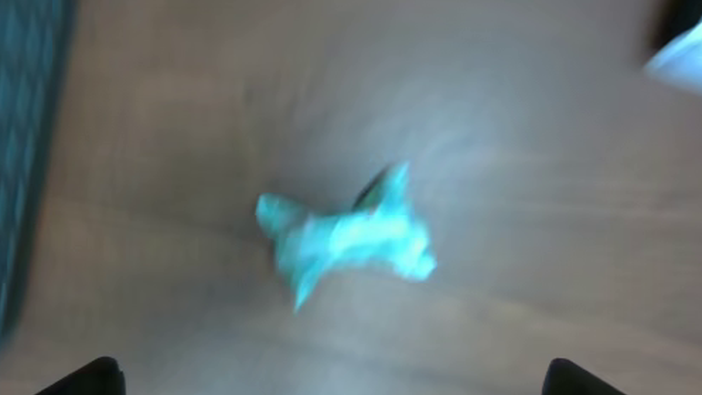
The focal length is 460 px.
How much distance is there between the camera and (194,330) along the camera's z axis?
1.220 ft

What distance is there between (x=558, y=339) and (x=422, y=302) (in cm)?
12.1

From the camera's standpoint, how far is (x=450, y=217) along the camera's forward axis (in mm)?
381

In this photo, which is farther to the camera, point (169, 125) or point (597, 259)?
point (597, 259)

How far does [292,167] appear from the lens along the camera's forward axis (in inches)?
14.59

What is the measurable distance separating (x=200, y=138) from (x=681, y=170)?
1.293 ft

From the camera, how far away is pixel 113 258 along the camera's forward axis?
0.365 metres

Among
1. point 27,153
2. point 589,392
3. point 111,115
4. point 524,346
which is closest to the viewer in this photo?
point 589,392

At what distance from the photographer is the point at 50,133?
1.154 feet

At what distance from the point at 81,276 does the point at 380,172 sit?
0.261m

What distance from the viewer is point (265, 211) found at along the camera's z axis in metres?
0.365

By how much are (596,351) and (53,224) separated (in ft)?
1.534

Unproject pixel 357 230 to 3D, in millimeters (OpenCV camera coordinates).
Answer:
(4, 24, 329)

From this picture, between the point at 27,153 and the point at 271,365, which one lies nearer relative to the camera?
the point at 27,153

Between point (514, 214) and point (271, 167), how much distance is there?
7.97 inches

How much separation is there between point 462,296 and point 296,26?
0.841 feet

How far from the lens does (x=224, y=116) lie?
1.200ft

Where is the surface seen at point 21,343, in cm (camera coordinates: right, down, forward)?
(-27.8, 12.3, 36.4)

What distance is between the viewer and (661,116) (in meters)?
0.388

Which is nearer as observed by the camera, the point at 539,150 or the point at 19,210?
the point at 19,210

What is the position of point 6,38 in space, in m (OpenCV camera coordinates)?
(-0.209, -0.096, 0.271)

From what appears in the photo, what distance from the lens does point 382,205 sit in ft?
1.140

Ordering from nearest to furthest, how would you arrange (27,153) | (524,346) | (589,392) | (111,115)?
(589,392) → (27,153) → (111,115) → (524,346)
